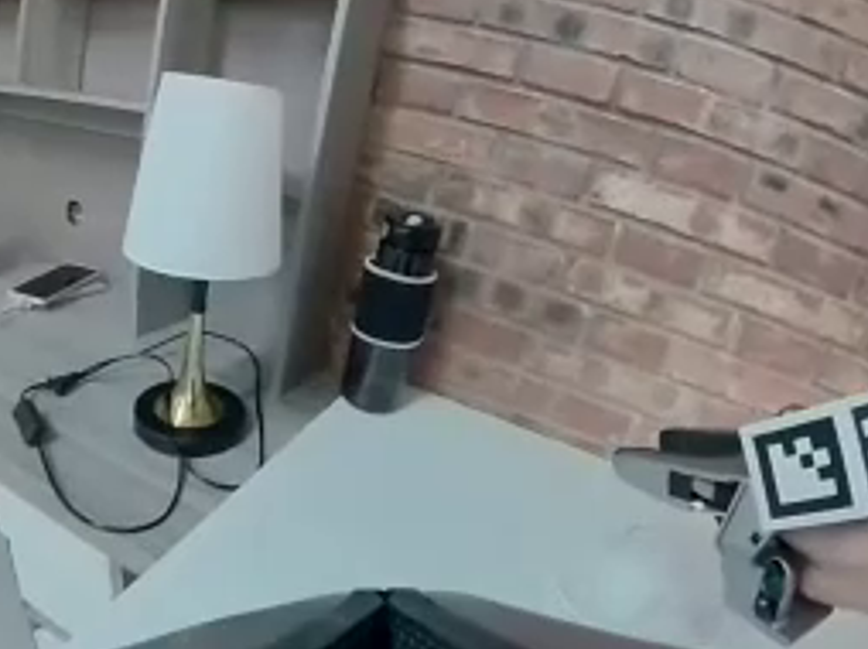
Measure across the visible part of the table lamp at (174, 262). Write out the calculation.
True span ≈ 12.5 cm
Endpoints: (124, 252), (258, 279)
Apparent span = sqrt((258 - 124)^2 + (279 - 252)^2) = 137 px
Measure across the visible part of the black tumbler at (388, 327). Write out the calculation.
True span ≈ 25.7 cm
Endpoints: (367, 411), (417, 212)
Apparent span = sqrt((417 - 367)^2 + (411 - 212)^2) = 205 px
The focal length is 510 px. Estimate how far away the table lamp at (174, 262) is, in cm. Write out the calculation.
Depth = focal length * true span / apparent span = 510 * 12.5 / 137 = 46.5 cm
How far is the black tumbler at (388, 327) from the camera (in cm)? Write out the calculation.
Depth = focal length * true span / apparent span = 510 * 25.7 / 205 = 63.9 cm
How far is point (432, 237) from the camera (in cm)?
59.2
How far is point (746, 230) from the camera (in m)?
0.537
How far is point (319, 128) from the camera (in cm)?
55.0
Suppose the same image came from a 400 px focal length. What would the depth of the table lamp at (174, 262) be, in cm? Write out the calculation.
Depth = focal length * true span / apparent span = 400 * 12.5 / 137 = 36.5 cm
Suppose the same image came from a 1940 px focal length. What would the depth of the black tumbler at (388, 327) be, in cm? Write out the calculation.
Depth = focal length * true span / apparent span = 1940 * 25.7 / 205 = 243.2 cm
